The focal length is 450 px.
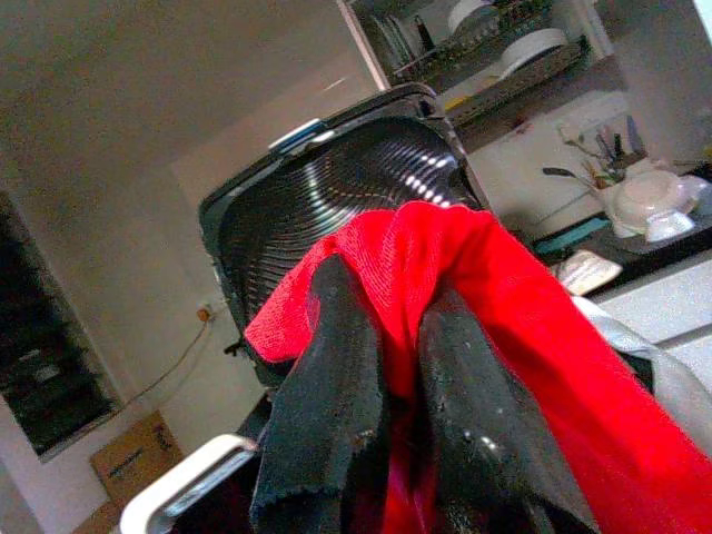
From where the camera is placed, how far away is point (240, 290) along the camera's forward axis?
34.02 inches

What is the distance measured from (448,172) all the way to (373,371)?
2.437ft

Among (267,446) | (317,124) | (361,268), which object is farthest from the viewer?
(317,124)

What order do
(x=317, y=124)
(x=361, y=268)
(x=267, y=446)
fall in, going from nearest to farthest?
(x=267, y=446)
(x=361, y=268)
(x=317, y=124)

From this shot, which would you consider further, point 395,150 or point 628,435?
point 395,150

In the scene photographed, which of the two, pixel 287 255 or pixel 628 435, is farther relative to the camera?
pixel 287 255

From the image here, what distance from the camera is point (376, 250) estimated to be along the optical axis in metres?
0.088

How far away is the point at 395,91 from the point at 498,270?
74.3 cm

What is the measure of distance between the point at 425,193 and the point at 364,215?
691 millimetres

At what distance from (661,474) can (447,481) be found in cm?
5.6

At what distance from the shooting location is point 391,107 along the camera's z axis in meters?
0.778

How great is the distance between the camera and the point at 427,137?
778 millimetres

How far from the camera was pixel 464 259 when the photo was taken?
0.099m

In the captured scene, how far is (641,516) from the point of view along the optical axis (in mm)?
84

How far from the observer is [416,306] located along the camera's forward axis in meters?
0.078

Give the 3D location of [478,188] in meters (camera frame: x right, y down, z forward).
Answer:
(0.215, -0.128, 0.788)

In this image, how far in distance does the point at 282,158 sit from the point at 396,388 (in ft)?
2.447

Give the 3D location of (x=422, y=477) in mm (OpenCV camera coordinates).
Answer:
(11, 35, 74)

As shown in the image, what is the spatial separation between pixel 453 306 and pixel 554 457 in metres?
0.028

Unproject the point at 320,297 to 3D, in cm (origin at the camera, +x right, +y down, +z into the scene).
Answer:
(-0.6, 0.6, 8.0)

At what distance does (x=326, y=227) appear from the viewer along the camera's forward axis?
80.3 centimetres

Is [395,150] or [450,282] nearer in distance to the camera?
[450,282]

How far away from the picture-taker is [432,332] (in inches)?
2.84
